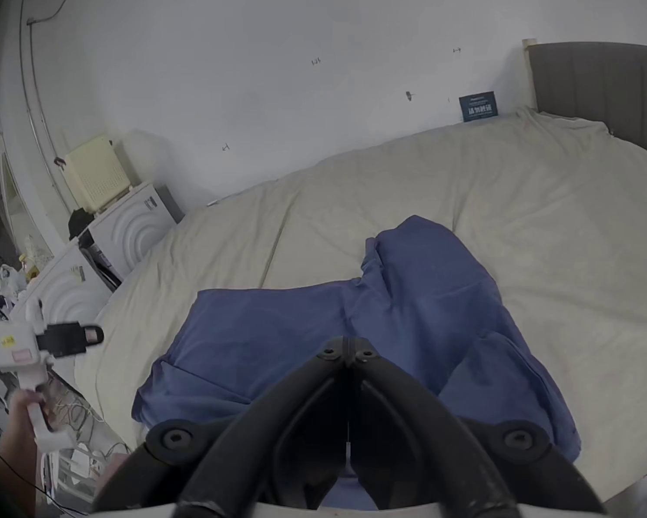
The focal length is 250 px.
Prompt: Could you estimate how far point (359, 194) is from the camera? In centimeters, please.
Response: 64.8

Prompt: How far back from the lens is point (476, 193)? In centimeters, please.
Response: 43.4

Prompt: What's the depth to point (184, 331)? In centimeters, please.
Response: 47.8

Prompt: In terms of depth, which comes first from the camera: point (431, 283) or point (511, 81)?
Response: point (431, 283)

Prompt: What is the depth value of point (200, 311)? In centimeters, please.
Response: 50.4

Prompt: Let me know the depth of point (400, 149). In centimeters, please.
Response: 82.3

